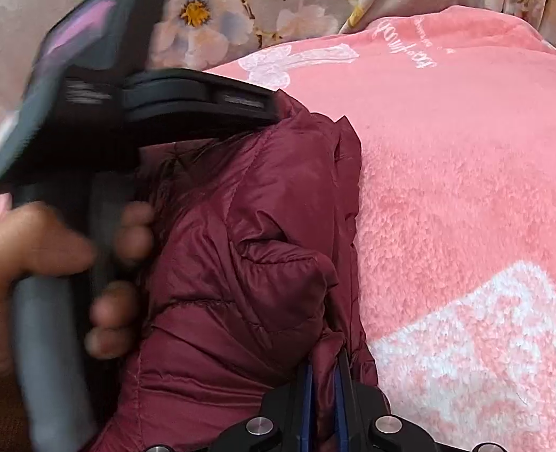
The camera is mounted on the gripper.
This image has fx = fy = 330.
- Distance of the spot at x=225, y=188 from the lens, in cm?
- 12.7 centimeters
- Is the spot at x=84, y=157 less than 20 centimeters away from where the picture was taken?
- yes
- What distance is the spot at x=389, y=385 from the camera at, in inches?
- 4.0 inches
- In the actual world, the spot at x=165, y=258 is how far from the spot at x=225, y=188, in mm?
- 35 millimeters
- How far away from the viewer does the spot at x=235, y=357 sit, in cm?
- 9.9 centimeters
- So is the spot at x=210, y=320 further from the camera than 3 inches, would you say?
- yes
